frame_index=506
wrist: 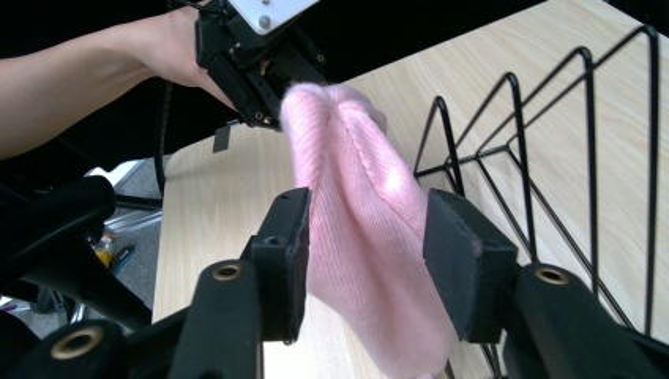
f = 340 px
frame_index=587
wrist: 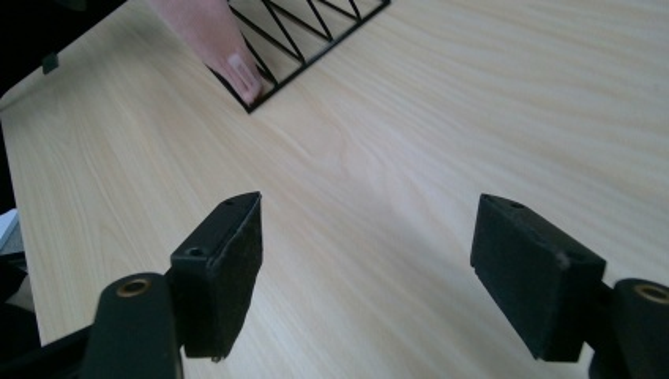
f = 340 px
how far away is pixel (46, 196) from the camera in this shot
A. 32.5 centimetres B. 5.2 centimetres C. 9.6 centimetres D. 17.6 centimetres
A. 32.5 centimetres
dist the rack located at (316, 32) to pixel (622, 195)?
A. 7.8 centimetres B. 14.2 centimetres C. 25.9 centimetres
C. 25.9 centimetres
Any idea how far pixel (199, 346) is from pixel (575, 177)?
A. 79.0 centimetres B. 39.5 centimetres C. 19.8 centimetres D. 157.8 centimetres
C. 19.8 centimetres
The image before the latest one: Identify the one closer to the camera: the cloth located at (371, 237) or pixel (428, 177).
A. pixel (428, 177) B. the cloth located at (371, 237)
B. the cloth located at (371, 237)
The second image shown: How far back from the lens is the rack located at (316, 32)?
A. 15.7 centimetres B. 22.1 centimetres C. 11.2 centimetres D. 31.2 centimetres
D. 31.2 centimetres
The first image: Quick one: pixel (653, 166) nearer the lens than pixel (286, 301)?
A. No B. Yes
A. No
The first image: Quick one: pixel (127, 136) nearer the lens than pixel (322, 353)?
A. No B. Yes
A. No
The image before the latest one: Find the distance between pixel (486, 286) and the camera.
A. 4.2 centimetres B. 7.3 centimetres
B. 7.3 centimetres
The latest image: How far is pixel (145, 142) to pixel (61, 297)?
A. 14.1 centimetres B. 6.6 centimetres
A. 14.1 centimetres
